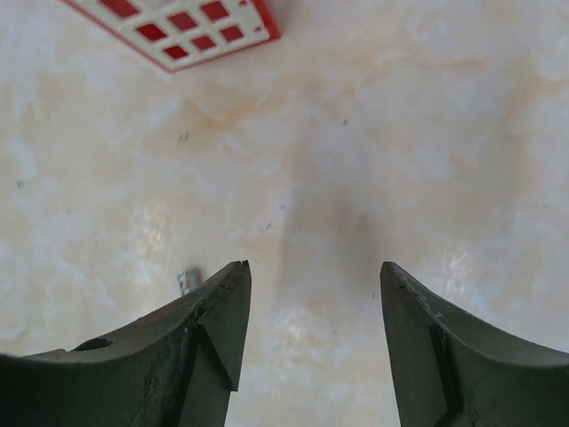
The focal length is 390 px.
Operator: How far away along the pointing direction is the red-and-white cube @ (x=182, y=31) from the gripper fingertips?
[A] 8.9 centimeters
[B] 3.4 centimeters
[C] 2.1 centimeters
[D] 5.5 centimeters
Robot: A
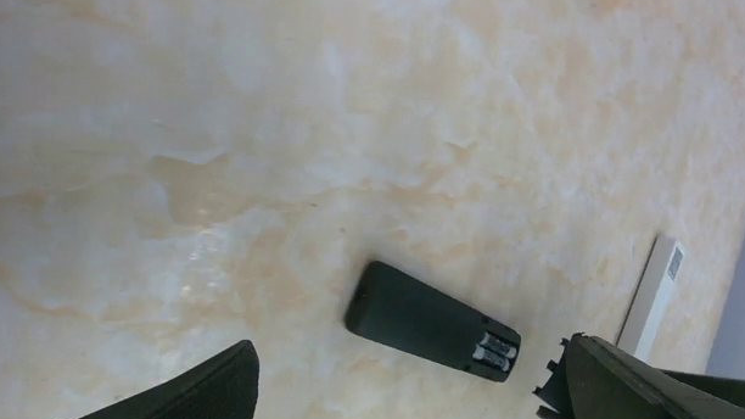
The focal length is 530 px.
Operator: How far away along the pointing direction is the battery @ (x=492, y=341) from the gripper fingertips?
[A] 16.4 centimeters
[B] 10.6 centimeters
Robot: B
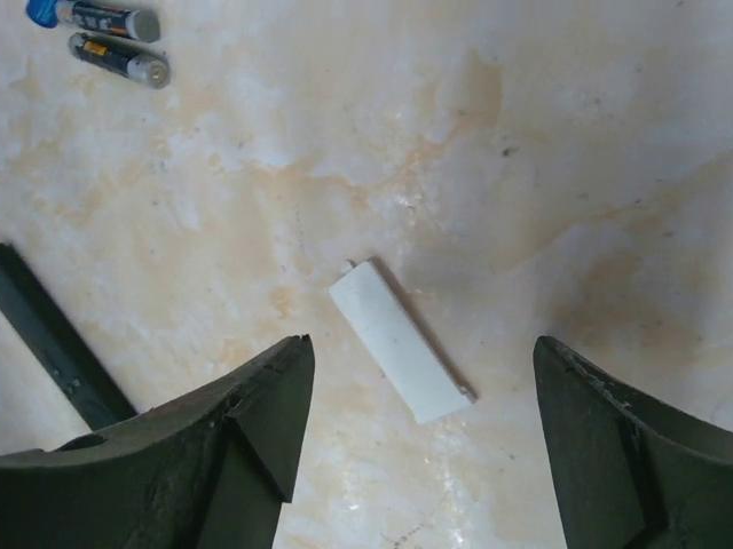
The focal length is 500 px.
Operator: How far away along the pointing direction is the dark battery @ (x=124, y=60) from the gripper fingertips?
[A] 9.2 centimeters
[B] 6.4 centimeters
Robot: A
